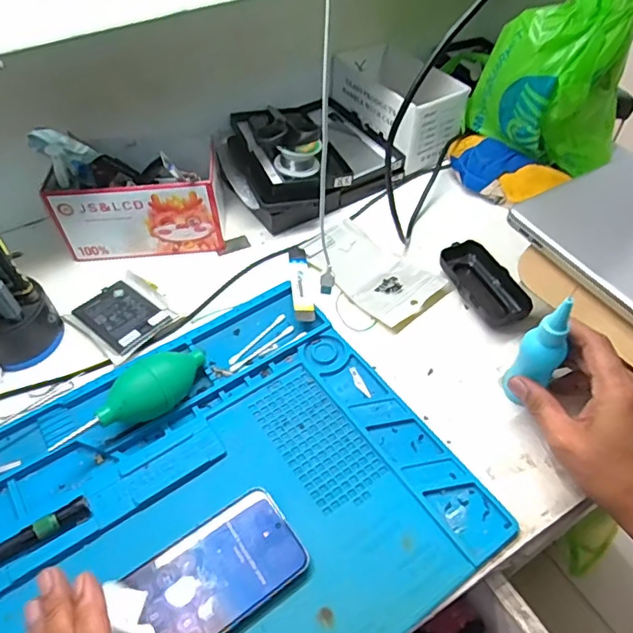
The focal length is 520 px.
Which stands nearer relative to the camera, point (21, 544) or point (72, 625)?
point (72, 625)

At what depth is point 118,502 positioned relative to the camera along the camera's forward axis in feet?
1.361

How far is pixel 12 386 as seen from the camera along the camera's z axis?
49.0cm

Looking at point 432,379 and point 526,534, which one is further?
point 432,379

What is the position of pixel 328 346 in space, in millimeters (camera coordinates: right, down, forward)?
(12, 30, 513)

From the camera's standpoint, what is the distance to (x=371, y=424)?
1.505 feet

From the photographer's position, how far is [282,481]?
429mm

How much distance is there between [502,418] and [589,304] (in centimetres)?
12.5

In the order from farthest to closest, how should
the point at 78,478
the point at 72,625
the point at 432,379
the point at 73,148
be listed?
1. the point at 73,148
2. the point at 432,379
3. the point at 78,478
4. the point at 72,625

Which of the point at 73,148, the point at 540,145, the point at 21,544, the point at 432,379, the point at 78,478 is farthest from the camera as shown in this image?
the point at 540,145

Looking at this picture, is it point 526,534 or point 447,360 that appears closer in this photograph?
point 526,534

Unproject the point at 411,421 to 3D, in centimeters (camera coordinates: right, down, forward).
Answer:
(8.3, 9.3, 45.9)

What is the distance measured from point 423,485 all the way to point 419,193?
38.7cm

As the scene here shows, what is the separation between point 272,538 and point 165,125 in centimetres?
51.9

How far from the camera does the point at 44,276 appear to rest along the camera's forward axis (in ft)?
1.947

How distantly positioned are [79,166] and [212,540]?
392mm

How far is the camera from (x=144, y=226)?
57.4cm

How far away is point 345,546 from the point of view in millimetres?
395

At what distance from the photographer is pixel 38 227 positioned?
0.660 metres

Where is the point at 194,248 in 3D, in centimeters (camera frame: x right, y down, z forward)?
(-14.2, -7.9, 60.7)

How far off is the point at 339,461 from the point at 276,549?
3.47 inches

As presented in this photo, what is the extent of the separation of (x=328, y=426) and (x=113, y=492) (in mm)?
184

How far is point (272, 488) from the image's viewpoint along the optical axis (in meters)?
0.426
